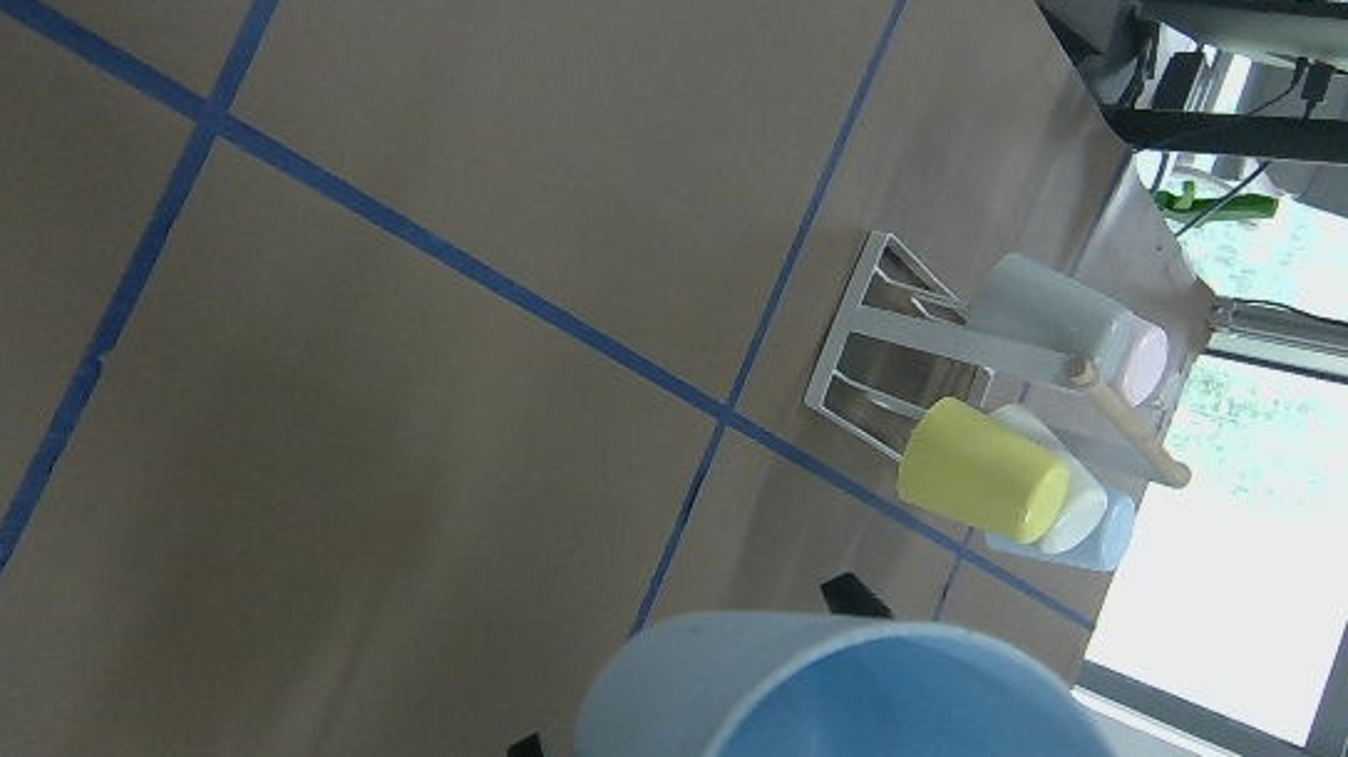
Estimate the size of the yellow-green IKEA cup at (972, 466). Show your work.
True span ~ 9.6 cm
Opposite edges: (910, 443), (1063, 501)
Span in the image = sqrt((1063 - 910)**2 + (501 - 443)**2) = 164 px
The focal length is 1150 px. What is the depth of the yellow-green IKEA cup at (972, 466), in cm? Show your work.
Depth = focal length * true span / span in the image = 1150 * 9.6 / 164 = 67.3 cm
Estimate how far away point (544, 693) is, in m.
0.670
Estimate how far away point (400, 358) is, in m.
0.544
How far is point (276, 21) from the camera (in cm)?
46.5
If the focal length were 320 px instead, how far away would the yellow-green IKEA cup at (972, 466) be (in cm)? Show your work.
Depth = focal length * true span / span in the image = 320 * 9.6 / 164 = 18.7 cm
